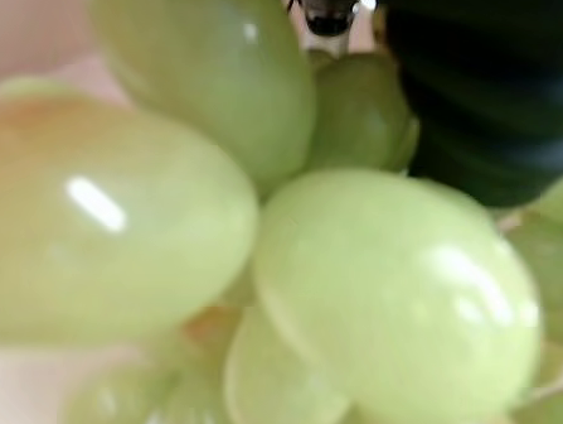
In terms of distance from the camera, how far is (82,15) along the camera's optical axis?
9.27 inches

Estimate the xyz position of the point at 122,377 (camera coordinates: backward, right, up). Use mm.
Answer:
(-130, -51, -54)

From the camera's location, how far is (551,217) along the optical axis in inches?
3.67

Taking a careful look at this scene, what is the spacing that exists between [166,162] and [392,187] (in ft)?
0.112

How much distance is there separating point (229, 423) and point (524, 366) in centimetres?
7.1

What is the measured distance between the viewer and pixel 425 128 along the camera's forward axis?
0.066 meters

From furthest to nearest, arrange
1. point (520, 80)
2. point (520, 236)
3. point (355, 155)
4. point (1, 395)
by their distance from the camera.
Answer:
point (1, 395)
point (520, 236)
point (355, 155)
point (520, 80)

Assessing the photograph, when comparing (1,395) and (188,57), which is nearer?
(188,57)

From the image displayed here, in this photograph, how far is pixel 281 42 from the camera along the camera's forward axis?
62 mm

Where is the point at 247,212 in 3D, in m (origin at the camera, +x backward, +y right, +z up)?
(-0.062, -0.005, 0.000)

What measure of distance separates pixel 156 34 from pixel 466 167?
0.173 feet

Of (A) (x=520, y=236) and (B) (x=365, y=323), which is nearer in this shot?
(B) (x=365, y=323)

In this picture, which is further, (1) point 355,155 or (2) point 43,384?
(2) point 43,384

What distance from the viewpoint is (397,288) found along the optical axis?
55 mm

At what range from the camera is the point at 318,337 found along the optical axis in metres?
0.060

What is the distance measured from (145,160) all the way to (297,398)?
0.045 metres

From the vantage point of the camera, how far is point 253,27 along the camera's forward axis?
0.059 metres

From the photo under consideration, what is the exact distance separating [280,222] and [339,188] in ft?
0.036

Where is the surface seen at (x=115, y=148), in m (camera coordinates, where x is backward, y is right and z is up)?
(-0.054, -0.022, 0.008)

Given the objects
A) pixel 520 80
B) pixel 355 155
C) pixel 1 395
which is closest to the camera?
pixel 520 80

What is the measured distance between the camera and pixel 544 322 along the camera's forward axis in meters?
0.096

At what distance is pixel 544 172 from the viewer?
0.197 feet

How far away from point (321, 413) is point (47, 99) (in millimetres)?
64
